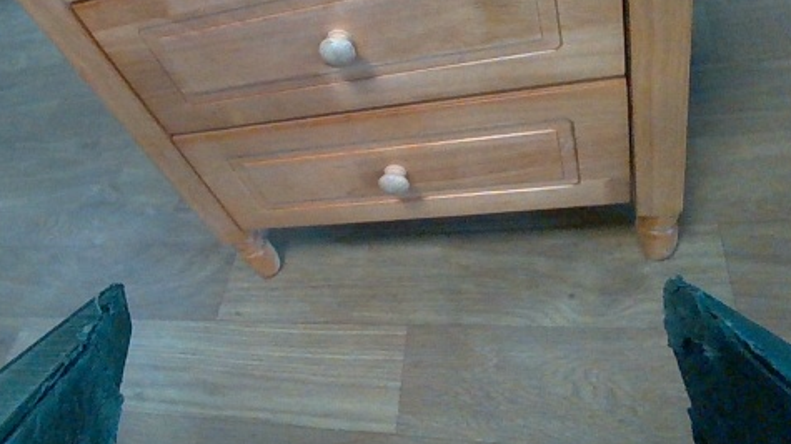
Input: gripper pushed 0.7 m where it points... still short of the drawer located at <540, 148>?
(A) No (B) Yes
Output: (A)
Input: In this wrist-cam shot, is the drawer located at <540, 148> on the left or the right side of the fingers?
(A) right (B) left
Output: (A)
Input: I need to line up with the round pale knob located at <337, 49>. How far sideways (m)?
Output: left 0.006 m
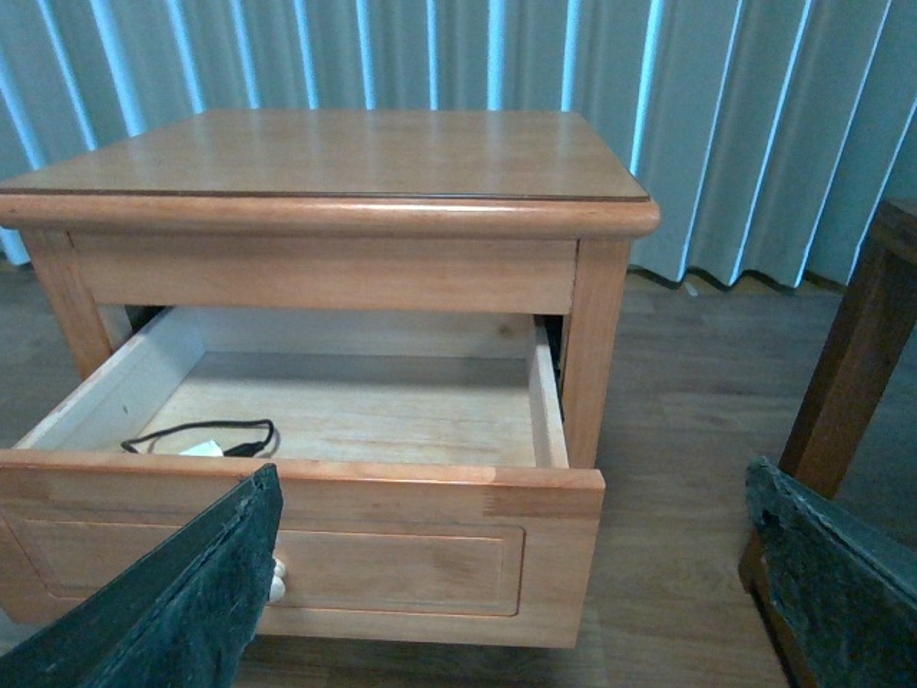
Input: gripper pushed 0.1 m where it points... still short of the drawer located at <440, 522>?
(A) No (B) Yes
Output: (B)
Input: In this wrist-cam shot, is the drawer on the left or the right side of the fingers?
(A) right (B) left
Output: (B)
